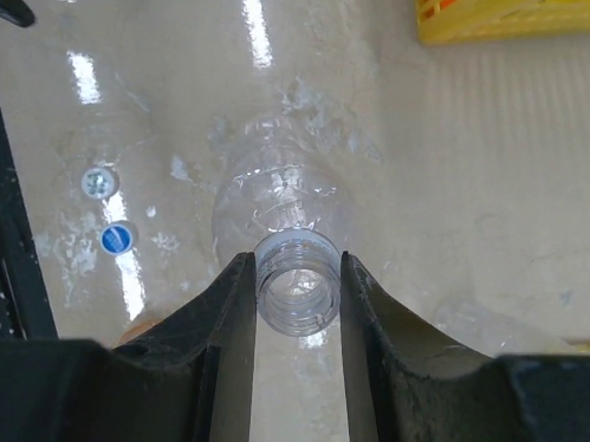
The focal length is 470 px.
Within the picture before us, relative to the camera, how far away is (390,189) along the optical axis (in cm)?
47.0

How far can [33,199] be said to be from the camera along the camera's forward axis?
0.422 m

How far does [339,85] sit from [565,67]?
251 millimetres

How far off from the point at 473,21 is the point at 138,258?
352mm

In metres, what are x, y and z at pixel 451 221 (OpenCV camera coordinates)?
(0.163, 0.000, 0.483)

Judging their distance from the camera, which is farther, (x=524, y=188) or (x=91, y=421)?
(x=524, y=188)

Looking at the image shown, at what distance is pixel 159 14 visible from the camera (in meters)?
0.421

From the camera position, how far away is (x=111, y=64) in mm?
419

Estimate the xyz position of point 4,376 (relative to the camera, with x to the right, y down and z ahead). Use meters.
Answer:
(-0.021, 0.011, 0.034)

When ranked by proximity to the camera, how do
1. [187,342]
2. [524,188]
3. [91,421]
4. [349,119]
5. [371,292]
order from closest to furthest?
[91,421] < [187,342] < [371,292] < [349,119] < [524,188]

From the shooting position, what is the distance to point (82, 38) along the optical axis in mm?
413

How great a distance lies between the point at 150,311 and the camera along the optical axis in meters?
0.447

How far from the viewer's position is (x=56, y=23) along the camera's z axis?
0.409 meters

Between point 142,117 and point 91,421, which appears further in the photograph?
point 142,117

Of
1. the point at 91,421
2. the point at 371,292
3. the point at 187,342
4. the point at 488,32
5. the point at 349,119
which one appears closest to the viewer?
the point at 91,421

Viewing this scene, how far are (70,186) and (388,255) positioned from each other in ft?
1.026

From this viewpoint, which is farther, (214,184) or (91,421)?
(214,184)

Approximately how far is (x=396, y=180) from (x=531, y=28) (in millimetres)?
181

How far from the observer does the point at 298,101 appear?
44.7cm

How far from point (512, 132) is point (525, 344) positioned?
233 mm

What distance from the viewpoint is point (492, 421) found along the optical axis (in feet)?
0.116

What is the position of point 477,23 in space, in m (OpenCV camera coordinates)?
(0.138, -0.150, 0.343)

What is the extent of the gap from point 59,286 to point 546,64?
53.8 cm
